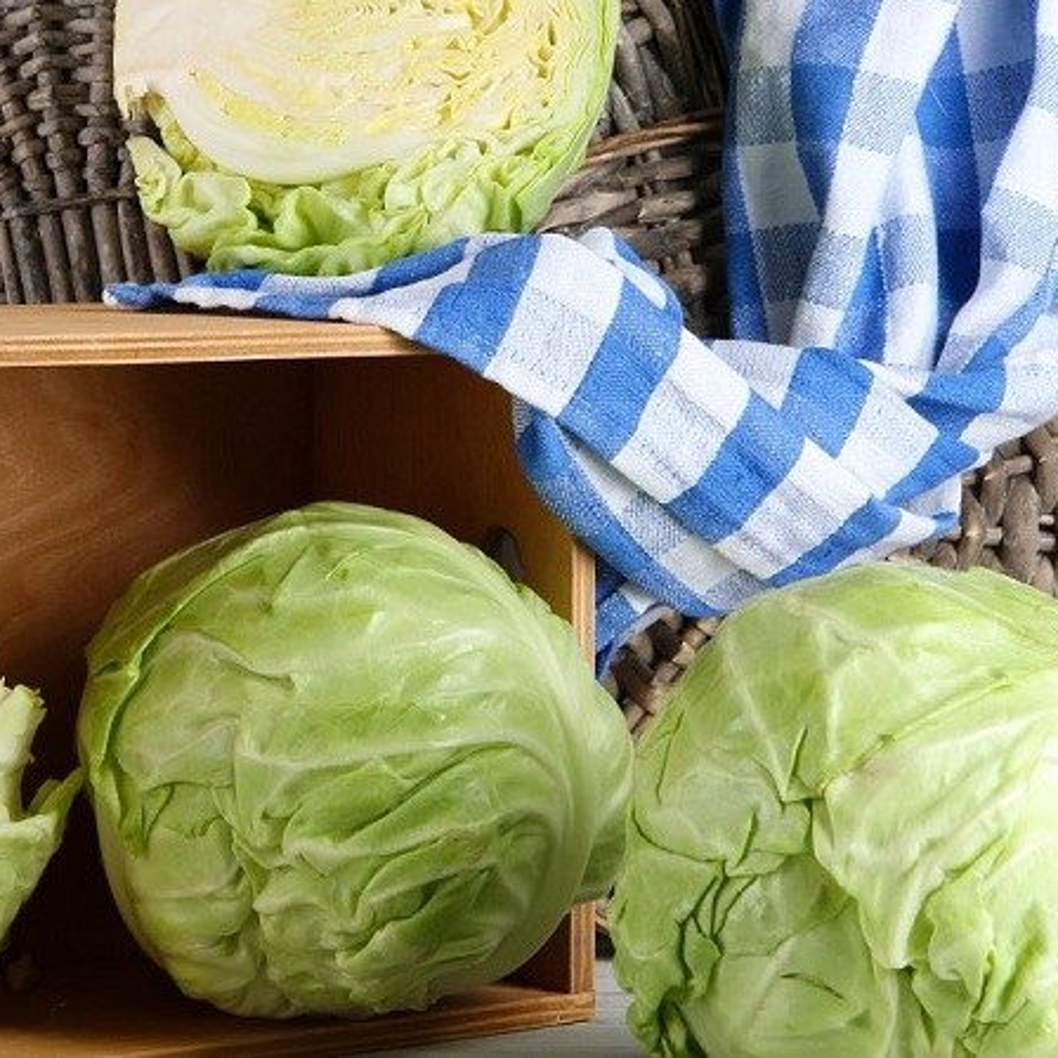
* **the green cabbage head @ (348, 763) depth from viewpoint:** 1.16 meters
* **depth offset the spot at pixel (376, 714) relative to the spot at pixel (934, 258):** -0.20 meters
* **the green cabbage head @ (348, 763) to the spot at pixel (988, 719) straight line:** 0.22 meters
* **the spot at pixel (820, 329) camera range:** 1.35 meters
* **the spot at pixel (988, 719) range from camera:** 1.06 meters
